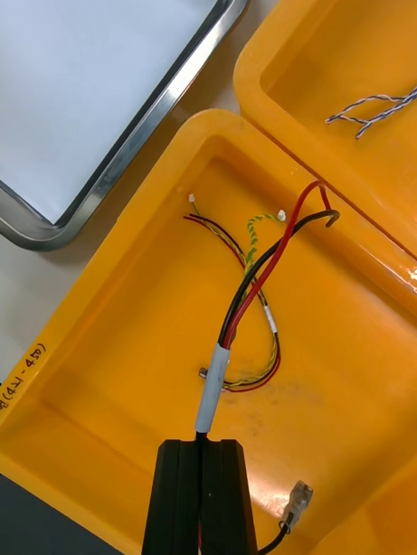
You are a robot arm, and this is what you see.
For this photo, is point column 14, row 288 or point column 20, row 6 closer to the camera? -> point column 20, row 6
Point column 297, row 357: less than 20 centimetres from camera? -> No
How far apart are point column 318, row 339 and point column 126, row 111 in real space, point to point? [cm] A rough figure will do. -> My estimate is 24 centimetres.
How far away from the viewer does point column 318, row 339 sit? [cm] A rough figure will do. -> About 30 centimetres.
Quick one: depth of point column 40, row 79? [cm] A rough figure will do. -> That's 26 centimetres.
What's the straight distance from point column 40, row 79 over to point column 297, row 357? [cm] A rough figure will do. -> Looks like 30 centimetres.
